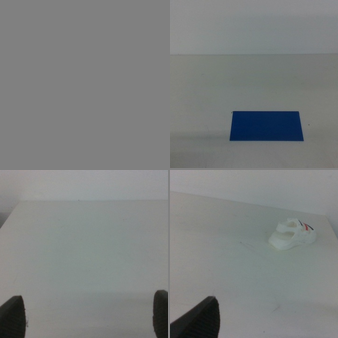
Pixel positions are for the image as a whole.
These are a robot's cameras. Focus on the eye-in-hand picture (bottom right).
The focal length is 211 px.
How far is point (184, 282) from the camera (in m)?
0.33
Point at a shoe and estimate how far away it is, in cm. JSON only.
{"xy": [292, 235], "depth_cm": 48.0}
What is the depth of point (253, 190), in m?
0.62
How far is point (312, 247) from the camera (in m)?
0.48
